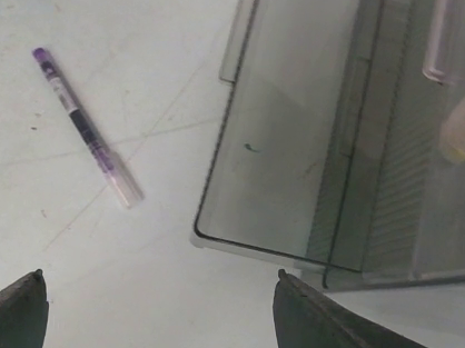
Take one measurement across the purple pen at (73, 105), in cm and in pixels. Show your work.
True size: about 13.9 cm
Opposite edges: (38, 49), (135, 204)
Size in pixels = sqrt((135 - 38)^2 + (204 - 49)^2) = 183 px
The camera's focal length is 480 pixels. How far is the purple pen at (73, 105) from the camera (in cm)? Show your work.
Distance from the camera = focal length * true size / size in pixels = 480 * 13.9 / 183 = 36.5 cm
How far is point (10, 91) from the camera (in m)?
0.364
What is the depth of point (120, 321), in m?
0.339
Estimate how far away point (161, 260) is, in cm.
34.6
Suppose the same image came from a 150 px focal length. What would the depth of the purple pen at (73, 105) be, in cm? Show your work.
Distance from the camera = focal length * true size / size in pixels = 150 * 13.9 / 183 = 11.4 cm
